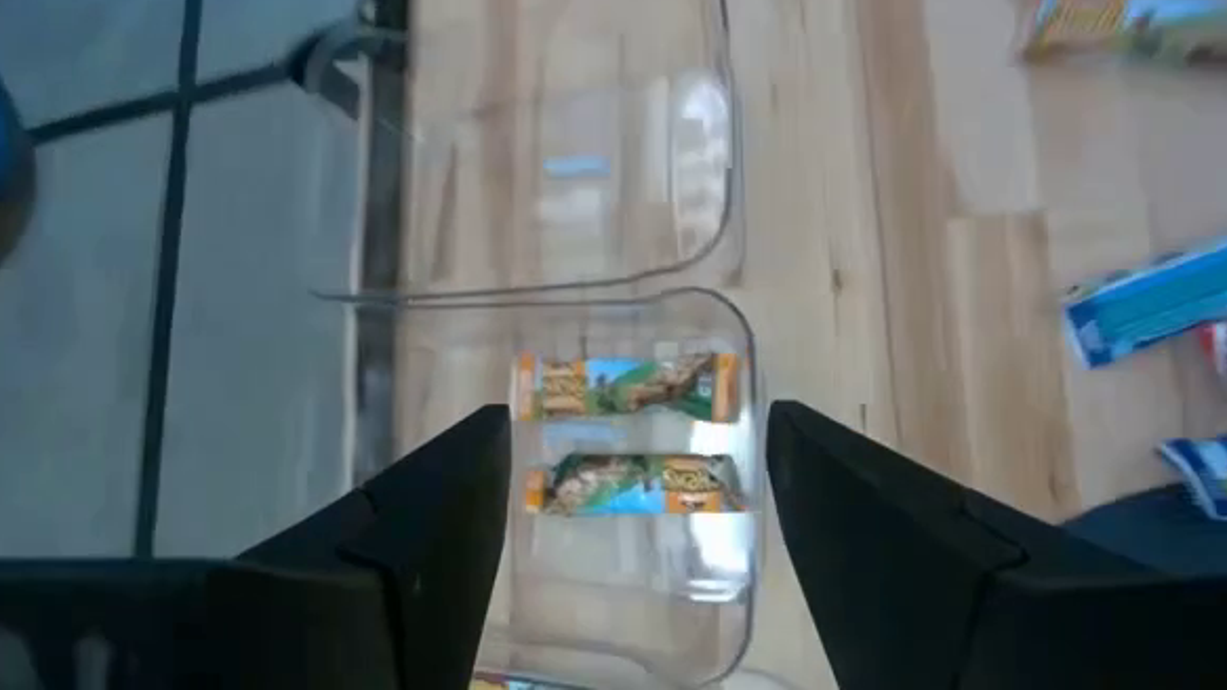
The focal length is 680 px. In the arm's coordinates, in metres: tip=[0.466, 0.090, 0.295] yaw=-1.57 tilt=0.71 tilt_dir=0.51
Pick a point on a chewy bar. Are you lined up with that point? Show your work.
Chewy bar: pixel (1154, 301)
Where the gripper would land if it went straight down: (809, 479)
Offset right in the image: about 0.164 m
Offset up in the image: about 0.079 m
Image right, in the arm's axes = (cos(yaw), sin(yaw)) = (cos(-1.57), sin(-1.57)) = (0.001, -1.000)
Image up, in the arm's axes = (-sin(yaw), cos(yaw)) = (1.000, 0.001)
Move = offset right * image right + offset up * image up = 0.164 * (0.001, -1.000) + 0.079 * (1.000, 0.001) = (0.079, -0.164) m
Target = tip + move = (0.466, 0.090) + (0.079, -0.164) = (0.545, -0.074) m
Length of the move = sqrt(0.079^2 + (-0.164)^2) = 0.182 m
Lined up (within 0.02 m)? 0.182 >= 0.02, so no
